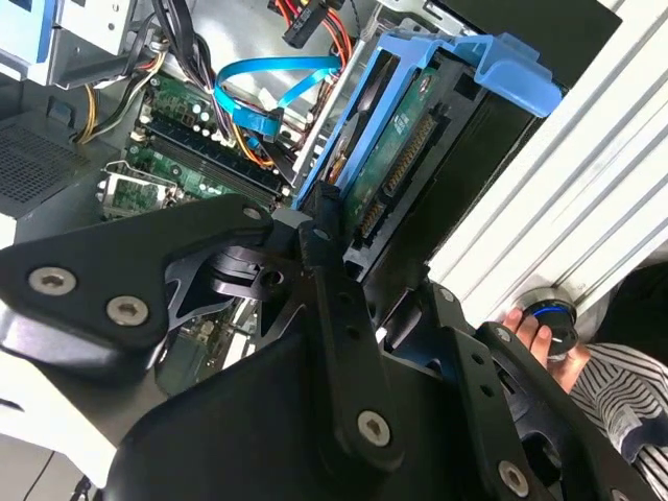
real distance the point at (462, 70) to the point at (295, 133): 11.9 inches
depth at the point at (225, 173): 15.5 inches
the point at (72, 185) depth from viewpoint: 13.6 inches
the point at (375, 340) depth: 3.2 inches
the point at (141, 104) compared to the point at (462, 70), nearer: the point at (462, 70)
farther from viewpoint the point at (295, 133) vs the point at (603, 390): the point at (603, 390)
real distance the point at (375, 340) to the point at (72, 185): 13.9 inches
